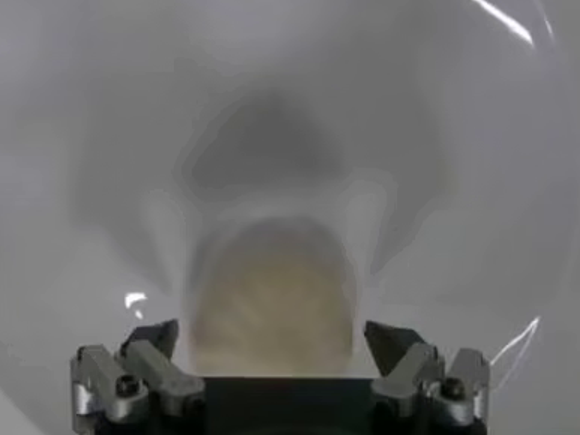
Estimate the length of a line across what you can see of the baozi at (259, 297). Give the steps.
Actual size ≈ 8.6 cm
Edge pixels: (191, 297), (355, 297)
Apparent size = 355 - 191 = 164 px
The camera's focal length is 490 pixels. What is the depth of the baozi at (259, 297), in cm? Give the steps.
Depth = focal length * actual size / apparent size = 490 * 8.6 / 164 = 25.7 cm
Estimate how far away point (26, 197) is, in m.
0.240
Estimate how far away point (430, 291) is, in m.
0.262
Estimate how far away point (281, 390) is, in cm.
16.0
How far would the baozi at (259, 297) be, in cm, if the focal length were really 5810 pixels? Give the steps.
Depth = focal length * actual size / apparent size = 5810 * 8.6 / 164 = 304.7 cm
